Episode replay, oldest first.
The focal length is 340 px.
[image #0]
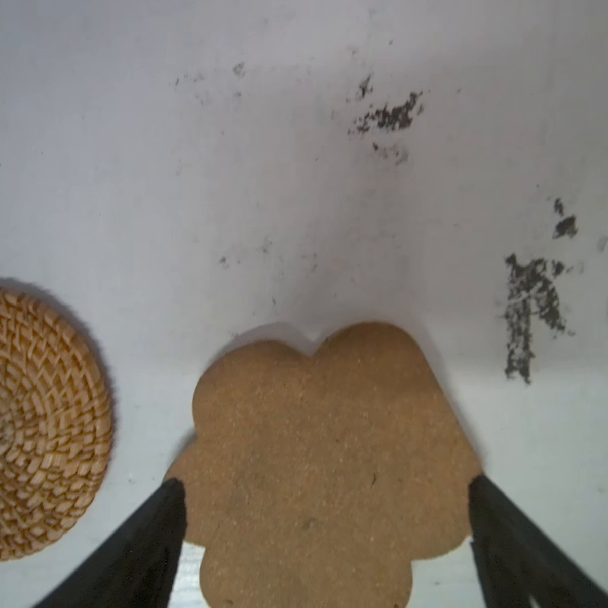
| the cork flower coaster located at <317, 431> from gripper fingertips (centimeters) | 4.0 |
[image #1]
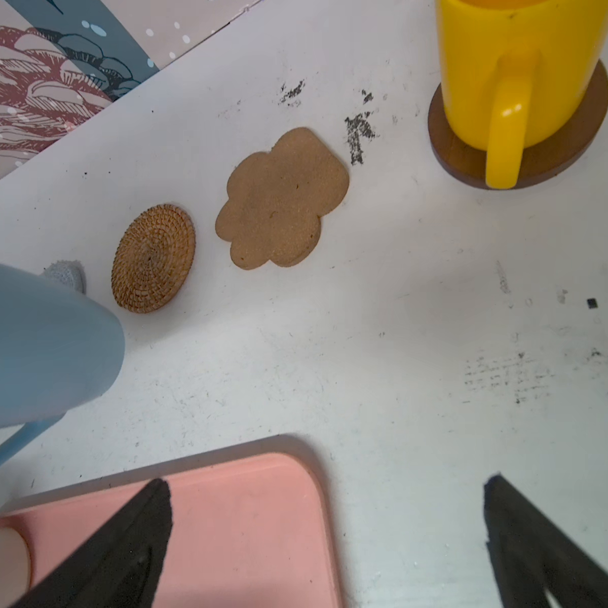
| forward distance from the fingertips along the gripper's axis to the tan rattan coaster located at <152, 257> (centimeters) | 25.8 |
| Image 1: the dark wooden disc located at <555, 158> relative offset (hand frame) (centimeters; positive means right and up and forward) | 14.2, 6.7, 16.7 |
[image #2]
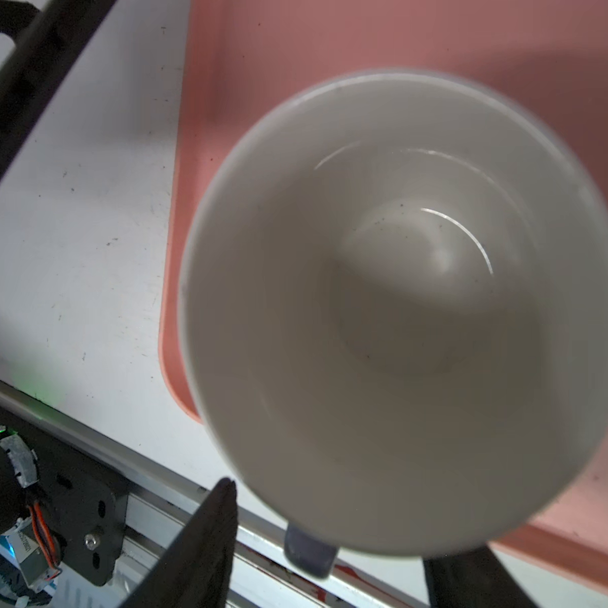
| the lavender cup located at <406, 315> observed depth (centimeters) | 13.6 |
